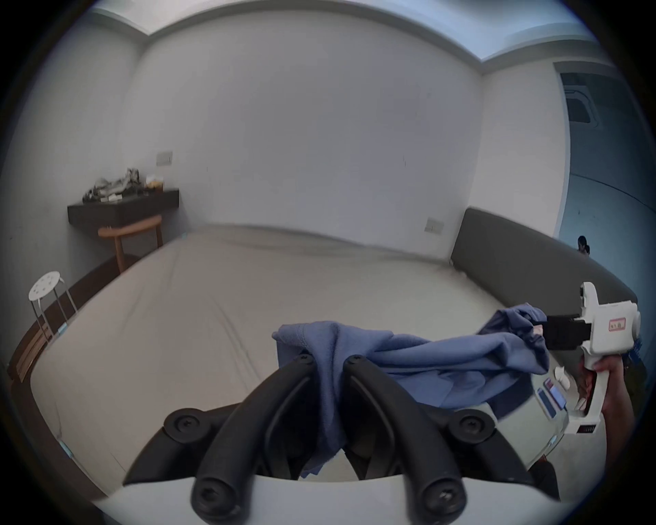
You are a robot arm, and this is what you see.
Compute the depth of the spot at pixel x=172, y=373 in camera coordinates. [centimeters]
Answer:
Approximately 29 cm.
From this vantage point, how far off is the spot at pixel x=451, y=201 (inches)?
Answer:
Approximately 52 in.
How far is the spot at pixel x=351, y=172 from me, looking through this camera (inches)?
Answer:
Approximately 48 in.
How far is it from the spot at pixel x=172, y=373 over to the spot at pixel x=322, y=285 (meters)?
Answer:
Approximately 0.60 m.
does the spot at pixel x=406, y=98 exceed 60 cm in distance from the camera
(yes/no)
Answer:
Yes.
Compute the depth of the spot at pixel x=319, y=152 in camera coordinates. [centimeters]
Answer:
Approximately 114 cm.
